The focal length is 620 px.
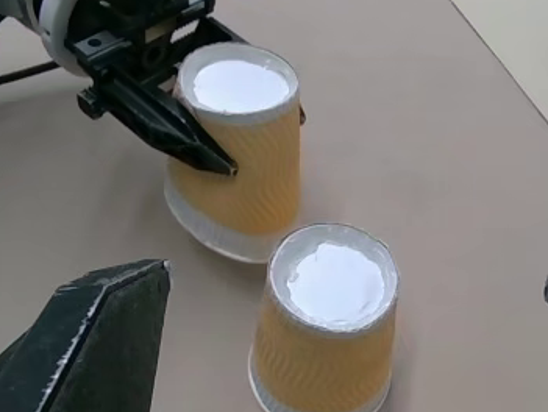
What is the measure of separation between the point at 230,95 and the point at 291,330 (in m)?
0.115

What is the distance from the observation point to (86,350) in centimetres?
6.7

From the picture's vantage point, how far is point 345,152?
15.98 inches

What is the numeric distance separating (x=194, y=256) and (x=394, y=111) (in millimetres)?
182

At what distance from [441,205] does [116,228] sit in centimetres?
19.4

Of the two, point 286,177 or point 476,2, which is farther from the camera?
point 476,2

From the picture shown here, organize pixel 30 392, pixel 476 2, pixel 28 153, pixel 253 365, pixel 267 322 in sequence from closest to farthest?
pixel 30 392, pixel 267 322, pixel 253 365, pixel 28 153, pixel 476 2

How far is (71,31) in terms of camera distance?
325 millimetres

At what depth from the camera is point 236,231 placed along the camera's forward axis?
319mm

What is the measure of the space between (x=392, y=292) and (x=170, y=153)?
125mm

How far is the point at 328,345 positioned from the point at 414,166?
0.652ft

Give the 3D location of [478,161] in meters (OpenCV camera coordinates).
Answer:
(0.136, -0.029, 0.404)

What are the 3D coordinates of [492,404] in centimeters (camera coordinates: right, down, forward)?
(10.8, 9.8, 29.1)

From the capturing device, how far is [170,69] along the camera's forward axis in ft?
1.113

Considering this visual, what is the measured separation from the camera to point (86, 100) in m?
0.312

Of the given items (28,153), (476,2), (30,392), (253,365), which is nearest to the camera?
(30,392)

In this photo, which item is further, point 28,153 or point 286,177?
point 28,153

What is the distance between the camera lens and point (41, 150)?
39.5 centimetres

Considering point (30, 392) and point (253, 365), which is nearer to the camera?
point (30, 392)

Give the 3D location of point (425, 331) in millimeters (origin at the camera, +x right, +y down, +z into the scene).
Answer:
(80, 66, 318)

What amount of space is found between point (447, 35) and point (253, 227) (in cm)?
27.8

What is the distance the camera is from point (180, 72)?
0.295 meters

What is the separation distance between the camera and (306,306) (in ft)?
0.778
